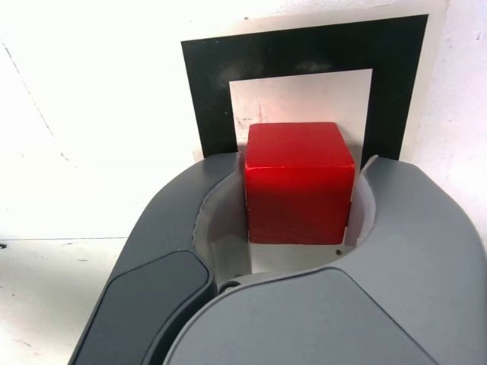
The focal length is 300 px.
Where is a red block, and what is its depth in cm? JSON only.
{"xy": [300, 165], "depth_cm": 10.5}
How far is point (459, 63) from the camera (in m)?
0.120
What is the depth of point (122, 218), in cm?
18.2
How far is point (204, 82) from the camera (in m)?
0.132
